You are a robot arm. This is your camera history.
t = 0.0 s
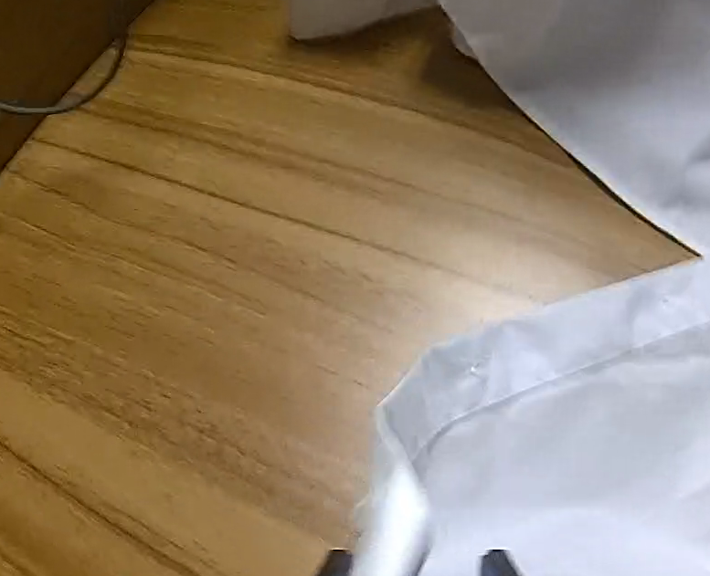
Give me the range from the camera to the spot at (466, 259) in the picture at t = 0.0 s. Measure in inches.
About 10.4 inches

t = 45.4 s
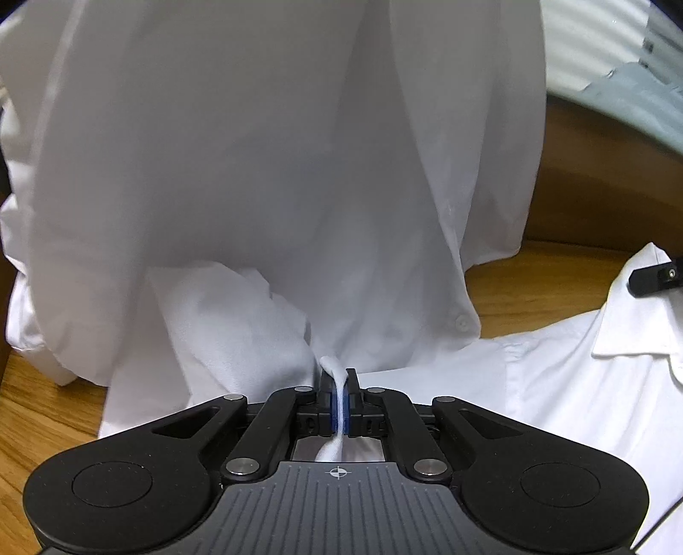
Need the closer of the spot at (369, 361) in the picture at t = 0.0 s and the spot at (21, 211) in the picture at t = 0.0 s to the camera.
The spot at (369, 361) in the picture at t = 0.0 s

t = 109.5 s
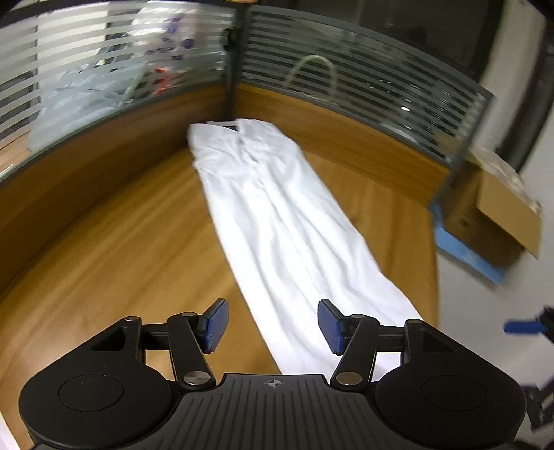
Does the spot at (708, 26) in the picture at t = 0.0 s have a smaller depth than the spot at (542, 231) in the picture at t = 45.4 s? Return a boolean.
False

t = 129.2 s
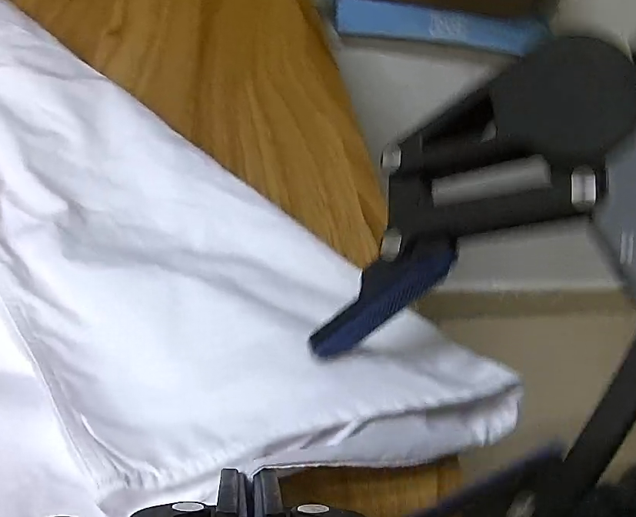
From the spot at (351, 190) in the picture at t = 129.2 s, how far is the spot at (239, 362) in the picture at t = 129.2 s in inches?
About 5.7 inches

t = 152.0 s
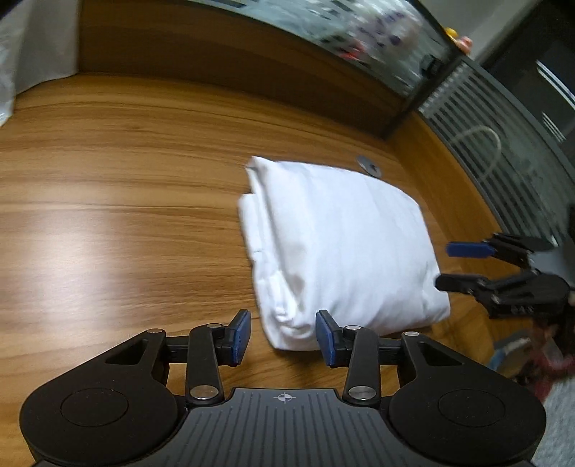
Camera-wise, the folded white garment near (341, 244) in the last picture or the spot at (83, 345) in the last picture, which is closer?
The spot at (83, 345) in the last picture

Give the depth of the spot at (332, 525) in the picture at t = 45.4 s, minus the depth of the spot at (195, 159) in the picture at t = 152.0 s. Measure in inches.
-8.9 inches

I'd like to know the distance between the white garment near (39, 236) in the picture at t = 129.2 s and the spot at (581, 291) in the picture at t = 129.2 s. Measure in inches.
About 44.8 inches

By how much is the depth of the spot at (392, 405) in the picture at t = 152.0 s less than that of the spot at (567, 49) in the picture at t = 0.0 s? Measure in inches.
8.7 inches

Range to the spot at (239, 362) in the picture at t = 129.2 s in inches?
About 9.2 inches

